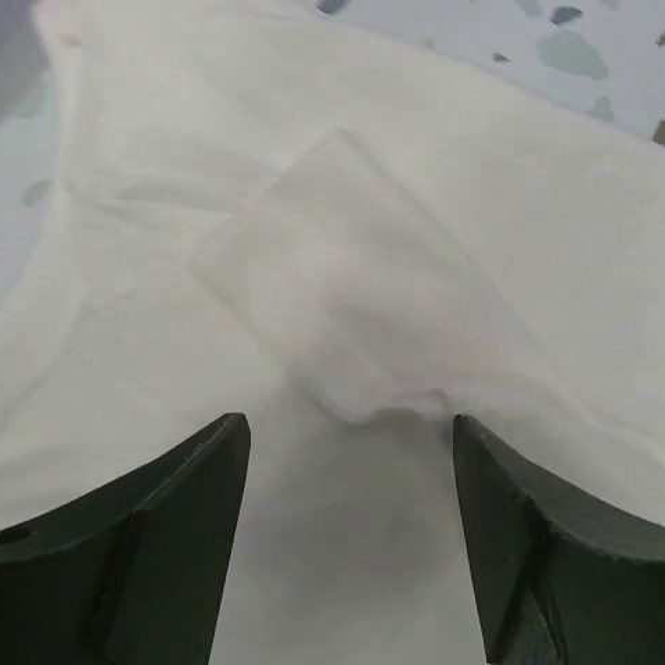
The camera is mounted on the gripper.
**Question:** From the wrist camera, does the cloth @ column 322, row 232 show up left or right of the gripper? Answer in JSON.
**Answer:** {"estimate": "left"}

**Question:** how far is the cloth in front of gripper along the direction its pointing
In centimetres, please. Answer in JSON.
**Answer:** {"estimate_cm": 7.4}

